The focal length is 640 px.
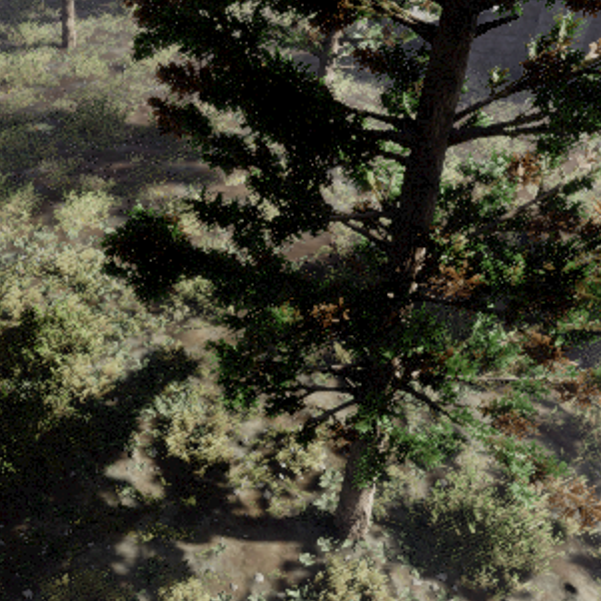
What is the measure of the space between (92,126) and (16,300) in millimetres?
7131

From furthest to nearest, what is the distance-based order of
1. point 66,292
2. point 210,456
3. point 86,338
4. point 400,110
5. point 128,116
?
point 128,116
point 66,292
point 86,338
point 210,456
point 400,110

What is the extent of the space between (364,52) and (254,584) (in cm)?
558

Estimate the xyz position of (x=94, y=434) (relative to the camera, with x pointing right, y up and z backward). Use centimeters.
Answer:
(-278, -179, -813)

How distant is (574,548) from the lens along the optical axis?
8.03 metres

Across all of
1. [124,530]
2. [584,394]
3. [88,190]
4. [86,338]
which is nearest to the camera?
[584,394]

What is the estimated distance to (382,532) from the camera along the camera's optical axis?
765cm

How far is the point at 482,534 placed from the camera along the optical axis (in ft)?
25.7

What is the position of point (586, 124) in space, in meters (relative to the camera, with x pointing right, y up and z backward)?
(1.80, 1.09, -4.93)

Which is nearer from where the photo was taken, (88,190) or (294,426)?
(294,426)

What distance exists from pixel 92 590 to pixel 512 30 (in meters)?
20.4

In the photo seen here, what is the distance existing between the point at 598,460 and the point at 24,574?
24.4 feet

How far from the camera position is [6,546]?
657cm

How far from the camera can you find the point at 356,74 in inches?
804

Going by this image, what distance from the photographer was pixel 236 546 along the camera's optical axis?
723 centimetres

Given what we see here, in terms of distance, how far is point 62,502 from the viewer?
7.19 m

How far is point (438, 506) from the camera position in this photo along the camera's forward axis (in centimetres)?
818

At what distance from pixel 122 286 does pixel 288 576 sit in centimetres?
598

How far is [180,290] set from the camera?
11221 millimetres

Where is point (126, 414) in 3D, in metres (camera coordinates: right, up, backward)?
(-2.42, -1.58, -8.50)

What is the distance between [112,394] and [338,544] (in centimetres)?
380

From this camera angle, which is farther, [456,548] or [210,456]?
[210,456]

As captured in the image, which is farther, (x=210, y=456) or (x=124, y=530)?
(x=210, y=456)
